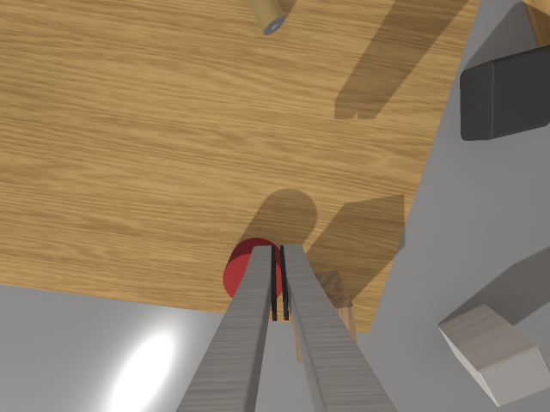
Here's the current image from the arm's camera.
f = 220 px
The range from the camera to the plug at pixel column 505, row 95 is 12 centimeters.
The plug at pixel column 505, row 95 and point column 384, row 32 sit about 8 centimeters from each other.
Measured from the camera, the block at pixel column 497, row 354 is 15 centimeters away.
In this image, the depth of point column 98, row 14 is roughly 13 centimeters.
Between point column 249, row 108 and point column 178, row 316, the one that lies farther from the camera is point column 178, row 316.
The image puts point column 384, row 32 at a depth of 13 centimeters.
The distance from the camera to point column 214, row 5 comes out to 13 centimeters.
